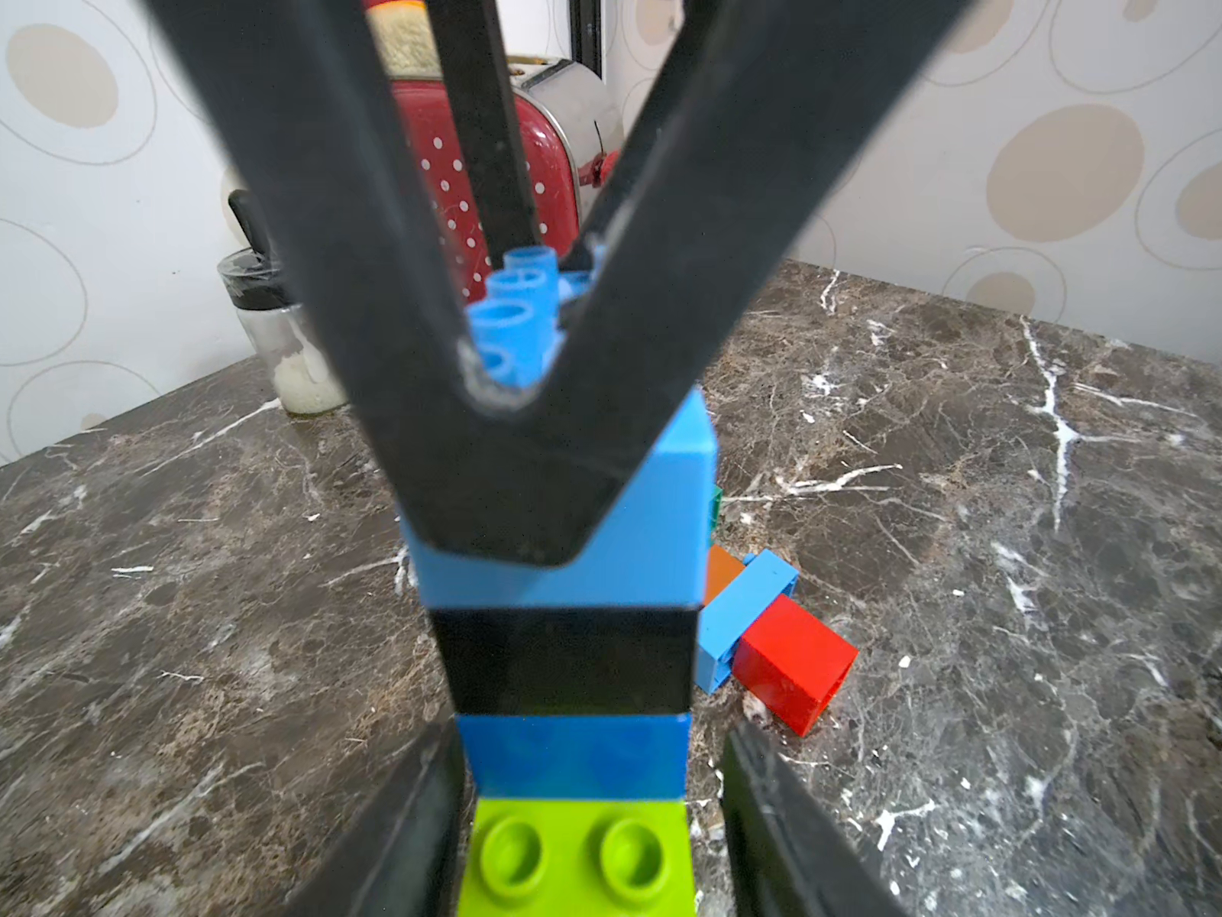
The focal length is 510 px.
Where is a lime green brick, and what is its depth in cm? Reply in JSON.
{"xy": [561, 857], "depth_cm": 7.0}
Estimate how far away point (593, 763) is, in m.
0.070
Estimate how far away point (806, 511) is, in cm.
32.1
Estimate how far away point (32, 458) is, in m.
0.397
